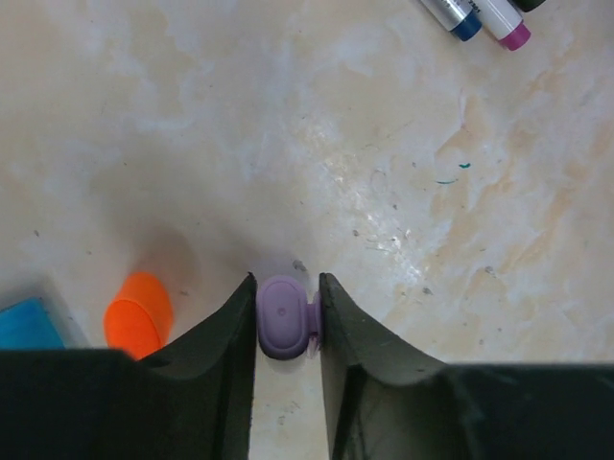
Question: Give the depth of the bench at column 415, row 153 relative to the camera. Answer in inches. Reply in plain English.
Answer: I'd estimate 6.5 in.

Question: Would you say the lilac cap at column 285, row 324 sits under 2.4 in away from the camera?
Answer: No.

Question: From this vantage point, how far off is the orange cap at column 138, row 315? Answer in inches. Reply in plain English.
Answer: Looks like 4.8 in.

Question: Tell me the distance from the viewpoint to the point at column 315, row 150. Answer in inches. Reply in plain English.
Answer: That's 6.2 in.

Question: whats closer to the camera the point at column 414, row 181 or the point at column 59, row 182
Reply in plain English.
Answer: The point at column 59, row 182, it seems.

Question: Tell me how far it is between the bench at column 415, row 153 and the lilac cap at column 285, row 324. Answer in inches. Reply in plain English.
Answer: My estimate is 3.6 in.

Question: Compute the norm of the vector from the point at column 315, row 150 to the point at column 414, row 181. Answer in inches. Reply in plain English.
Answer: My estimate is 1.7 in.

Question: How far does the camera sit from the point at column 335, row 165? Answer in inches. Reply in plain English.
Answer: About 6.3 in from the camera.

